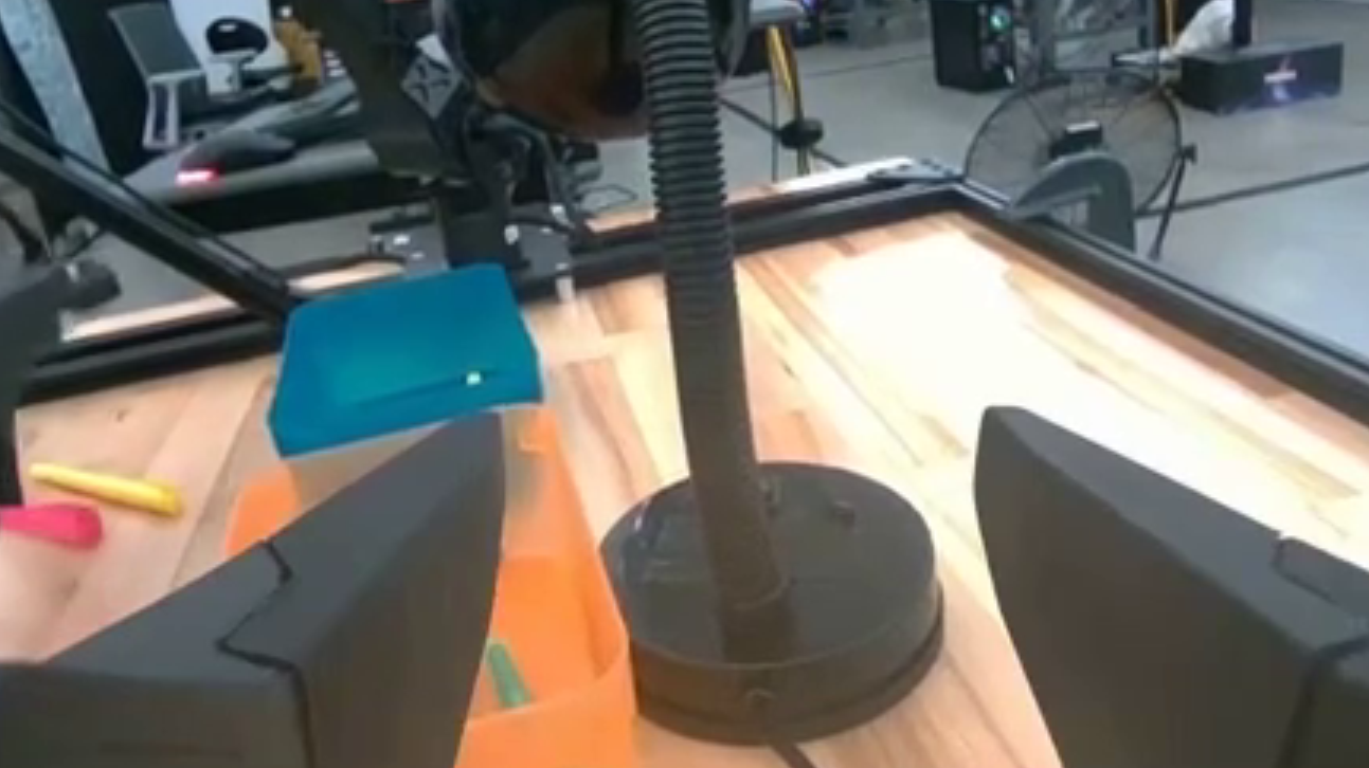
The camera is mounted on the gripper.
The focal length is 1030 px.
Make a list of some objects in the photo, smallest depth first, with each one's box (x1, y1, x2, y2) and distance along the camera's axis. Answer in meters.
yellow marker: [29, 463, 181, 517]; 0.541 m
teal plastic container: [267, 267, 543, 457]; 0.629 m
black floor fan: [962, 67, 1188, 209]; 2.800 m
black box: [1178, 41, 1344, 114]; 3.906 m
gray office chair: [108, 3, 206, 152]; 5.386 m

